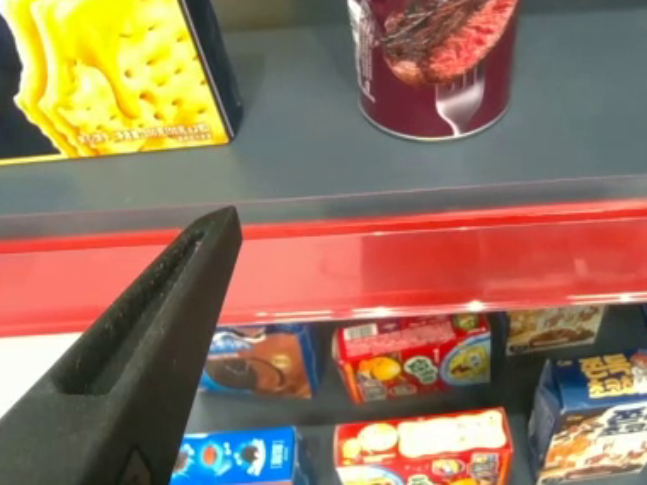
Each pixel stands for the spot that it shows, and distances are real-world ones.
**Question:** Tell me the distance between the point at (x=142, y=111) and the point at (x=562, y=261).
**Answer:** 17.2 centimetres

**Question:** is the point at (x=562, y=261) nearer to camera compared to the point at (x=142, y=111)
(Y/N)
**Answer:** Y

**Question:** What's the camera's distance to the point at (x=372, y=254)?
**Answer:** 20.6 centimetres

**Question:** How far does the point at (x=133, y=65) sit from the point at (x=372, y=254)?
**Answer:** 11.1 centimetres

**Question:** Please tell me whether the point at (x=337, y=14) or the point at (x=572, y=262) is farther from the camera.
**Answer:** the point at (x=337, y=14)

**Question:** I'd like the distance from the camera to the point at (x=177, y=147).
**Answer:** 24.3 centimetres

